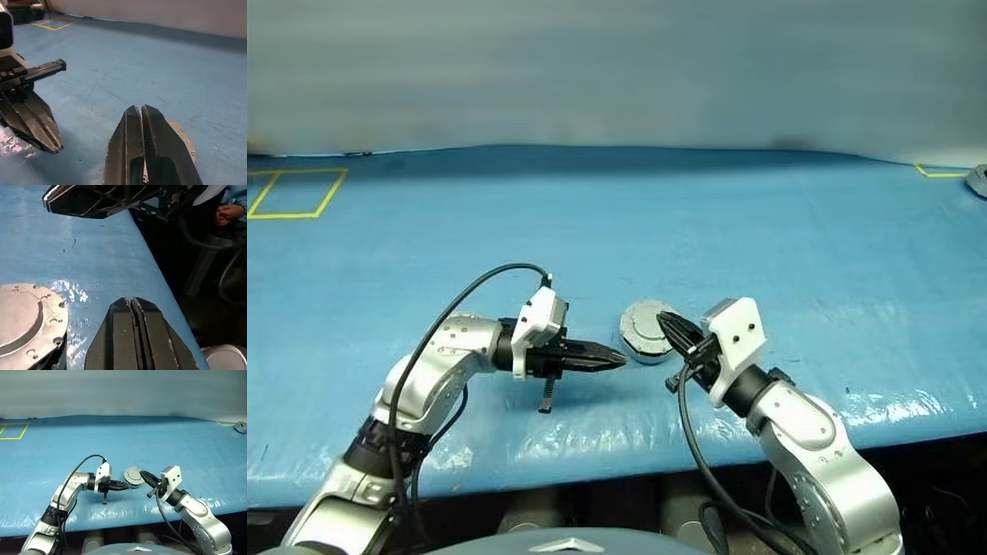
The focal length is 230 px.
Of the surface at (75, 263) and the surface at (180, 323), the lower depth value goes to the surface at (180, 323).
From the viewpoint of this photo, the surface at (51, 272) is 277 mm away.
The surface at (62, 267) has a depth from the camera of 288 mm.
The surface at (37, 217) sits 397 mm from the camera.
